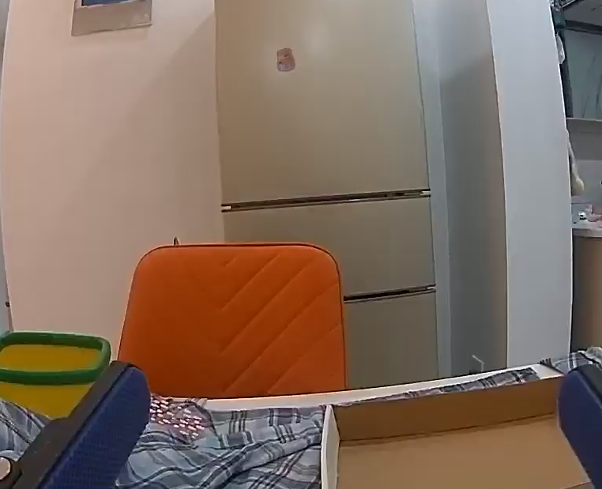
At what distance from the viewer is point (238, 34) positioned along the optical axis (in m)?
1.13

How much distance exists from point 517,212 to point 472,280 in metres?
0.34

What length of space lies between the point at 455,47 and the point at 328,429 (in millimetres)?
1486

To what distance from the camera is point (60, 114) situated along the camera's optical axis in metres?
1.59

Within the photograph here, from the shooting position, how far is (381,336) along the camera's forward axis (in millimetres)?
1206

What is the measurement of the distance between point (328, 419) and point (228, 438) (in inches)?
4.53

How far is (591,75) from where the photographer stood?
169.5 cm

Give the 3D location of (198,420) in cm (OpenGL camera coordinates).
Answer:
(-11.2, -18.8, -49.0)

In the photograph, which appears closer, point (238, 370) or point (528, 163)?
point (238, 370)

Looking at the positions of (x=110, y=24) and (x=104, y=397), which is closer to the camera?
(x=104, y=397)

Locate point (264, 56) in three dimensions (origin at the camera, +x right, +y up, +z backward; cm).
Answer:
(-9.7, 46.2, -113.6)

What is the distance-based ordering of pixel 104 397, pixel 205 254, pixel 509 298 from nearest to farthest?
pixel 104 397 < pixel 205 254 < pixel 509 298

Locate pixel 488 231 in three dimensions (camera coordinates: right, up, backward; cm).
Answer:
(57.1, 3.6, -140.6)

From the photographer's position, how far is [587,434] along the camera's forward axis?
8.4cm

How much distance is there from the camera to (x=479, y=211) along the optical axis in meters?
1.46

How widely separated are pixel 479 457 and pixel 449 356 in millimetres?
1492

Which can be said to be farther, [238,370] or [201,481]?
[238,370]

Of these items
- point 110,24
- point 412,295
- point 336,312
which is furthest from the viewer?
point 110,24

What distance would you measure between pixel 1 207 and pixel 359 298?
4.534 ft

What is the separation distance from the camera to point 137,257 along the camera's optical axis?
65.12 inches

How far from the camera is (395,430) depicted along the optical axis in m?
0.43

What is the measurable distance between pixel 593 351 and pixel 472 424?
0.24 meters

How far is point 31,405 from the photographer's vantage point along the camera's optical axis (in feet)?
1.30
